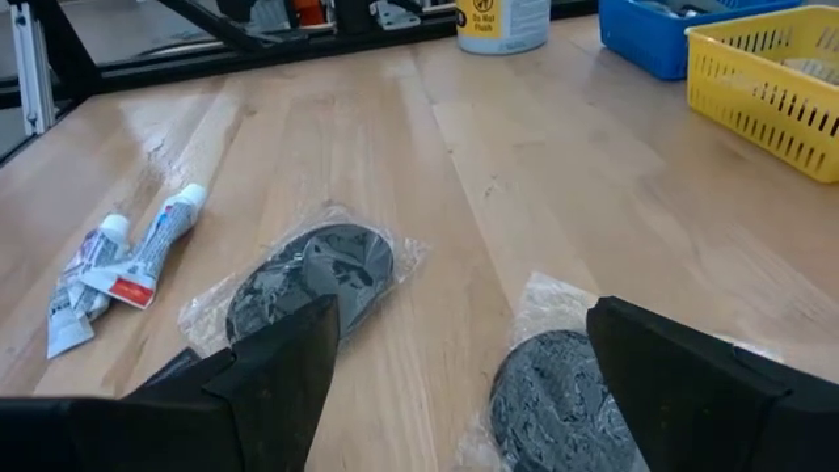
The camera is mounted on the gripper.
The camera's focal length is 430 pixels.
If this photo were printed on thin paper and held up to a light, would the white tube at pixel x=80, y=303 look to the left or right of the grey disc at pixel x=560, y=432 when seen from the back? right
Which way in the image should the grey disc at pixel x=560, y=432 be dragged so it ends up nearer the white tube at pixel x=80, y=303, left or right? left
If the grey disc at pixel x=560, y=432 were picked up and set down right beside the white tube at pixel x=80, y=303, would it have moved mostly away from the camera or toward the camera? away from the camera
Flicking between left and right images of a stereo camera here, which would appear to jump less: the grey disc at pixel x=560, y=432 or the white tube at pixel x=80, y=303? the white tube
